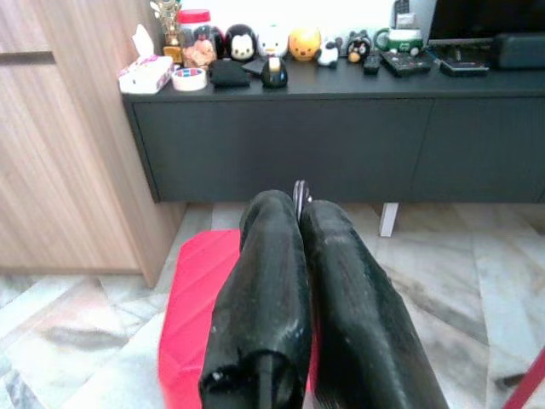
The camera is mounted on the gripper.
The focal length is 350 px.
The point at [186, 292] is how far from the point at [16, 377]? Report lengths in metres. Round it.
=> Best guess: 0.68 metres.
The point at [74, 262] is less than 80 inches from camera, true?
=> yes
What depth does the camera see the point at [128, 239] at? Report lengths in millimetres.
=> About 931 millimetres from the camera.
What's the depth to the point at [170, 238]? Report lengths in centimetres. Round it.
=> Around 118 centimetres.
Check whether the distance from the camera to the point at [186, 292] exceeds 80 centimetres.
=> no
